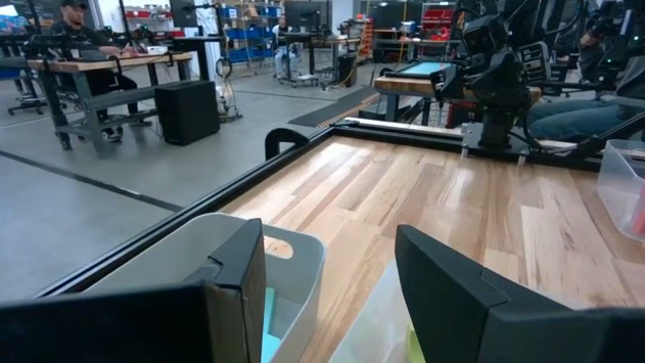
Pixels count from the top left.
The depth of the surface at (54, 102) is 10 ft.
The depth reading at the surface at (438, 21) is 15 ft.
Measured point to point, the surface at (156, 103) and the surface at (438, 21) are 12 ft apart.
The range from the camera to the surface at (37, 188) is 8 ft.
